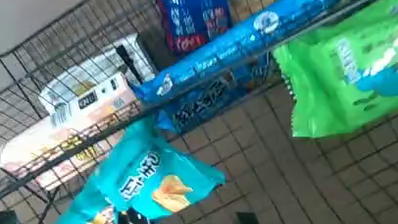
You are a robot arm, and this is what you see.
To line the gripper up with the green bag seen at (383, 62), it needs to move 109 mm to the right.
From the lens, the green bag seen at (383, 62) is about 162 mm away.
